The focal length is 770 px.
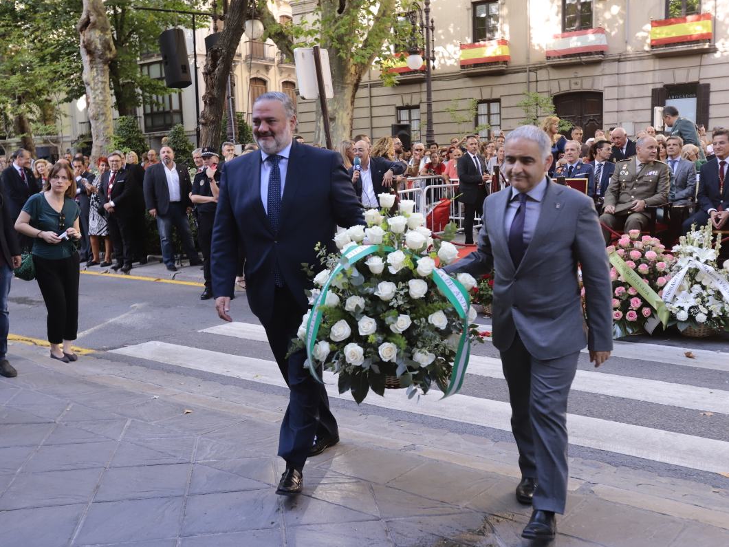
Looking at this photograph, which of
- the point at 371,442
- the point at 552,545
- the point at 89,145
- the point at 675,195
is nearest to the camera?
the point at 552,545

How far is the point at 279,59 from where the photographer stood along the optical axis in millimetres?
43415

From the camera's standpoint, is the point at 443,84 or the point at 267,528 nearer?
the point at 267,528

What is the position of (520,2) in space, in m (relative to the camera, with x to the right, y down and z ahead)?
(5.91, -10.27, 29.18)

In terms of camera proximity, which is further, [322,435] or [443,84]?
[443,84]

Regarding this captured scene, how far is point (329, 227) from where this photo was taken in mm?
4360

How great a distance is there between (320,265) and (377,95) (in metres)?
31.0

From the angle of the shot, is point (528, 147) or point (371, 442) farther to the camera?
point (371, 442)

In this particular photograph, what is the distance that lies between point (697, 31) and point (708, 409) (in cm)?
2259

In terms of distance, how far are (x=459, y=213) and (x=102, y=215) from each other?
7188 millimetres

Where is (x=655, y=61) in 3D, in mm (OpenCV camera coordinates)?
(10068, -7322, 26522)

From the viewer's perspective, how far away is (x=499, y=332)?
3.84m

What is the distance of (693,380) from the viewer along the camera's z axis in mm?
6592

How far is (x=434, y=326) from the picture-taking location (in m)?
3.69

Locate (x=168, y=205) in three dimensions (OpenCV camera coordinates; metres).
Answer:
(-3.46, -1.20, 13.69)

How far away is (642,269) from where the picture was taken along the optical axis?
8.36 m

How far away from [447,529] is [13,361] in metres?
5.52

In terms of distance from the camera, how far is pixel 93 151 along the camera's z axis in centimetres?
2169

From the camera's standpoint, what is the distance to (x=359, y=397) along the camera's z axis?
3.77 meters

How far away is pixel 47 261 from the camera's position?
756cm

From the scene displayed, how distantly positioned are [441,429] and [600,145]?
25.2ft

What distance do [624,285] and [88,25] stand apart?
16.3 m

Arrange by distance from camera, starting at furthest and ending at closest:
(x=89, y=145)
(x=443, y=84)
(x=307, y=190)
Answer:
1. (x=89, y=145)
2. (x=443, y=84)
3. (x=307, y=190)
